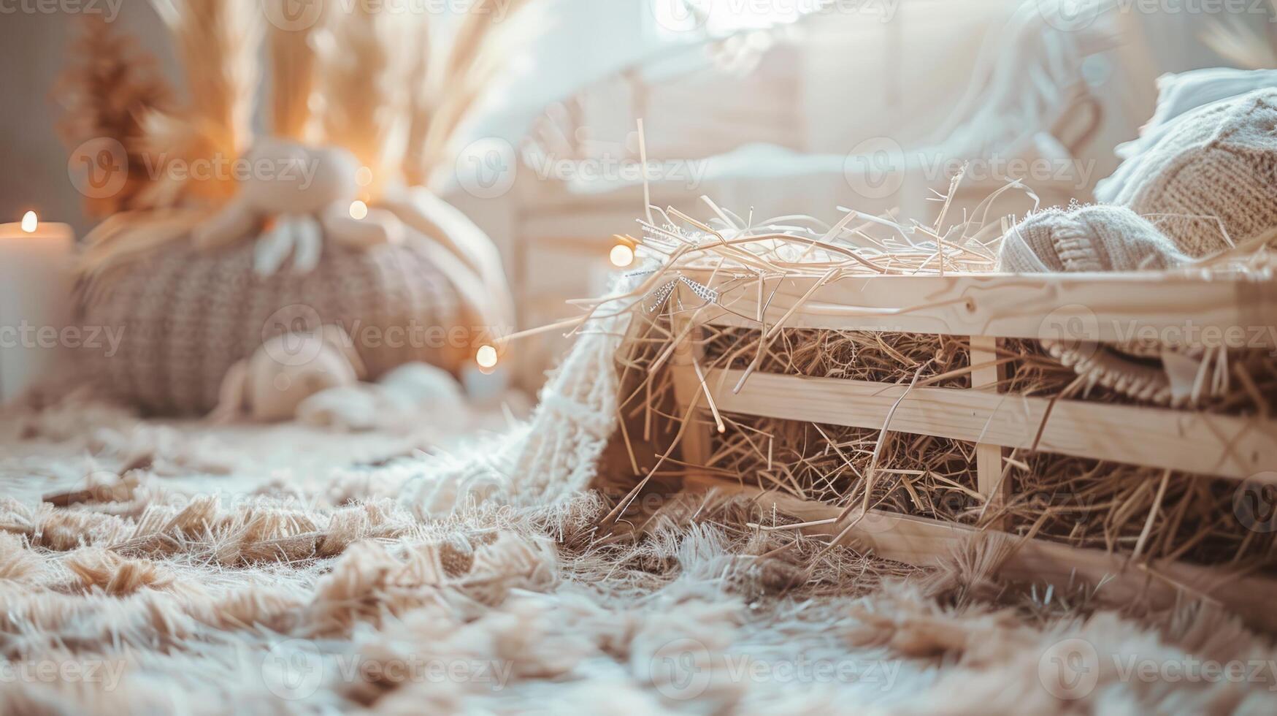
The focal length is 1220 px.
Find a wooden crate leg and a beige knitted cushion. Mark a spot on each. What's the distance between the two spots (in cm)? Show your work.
Wooden crate leg: at (988, 451), depth ≈ 71.9 cm
Beige knitted cushion: at (254, 308), depth ≈ 137.8 cm
Offset across the image ≈ 65.2 cm
Depth offset = 137.8 − 71.9 = 65.9 cm
Total distance = √(offset across the image² + depth offset²) = √(65.2² + 65.9²) = 92.7 cm
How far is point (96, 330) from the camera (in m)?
1.40
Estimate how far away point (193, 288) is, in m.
1.38
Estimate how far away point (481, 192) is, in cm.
183.6
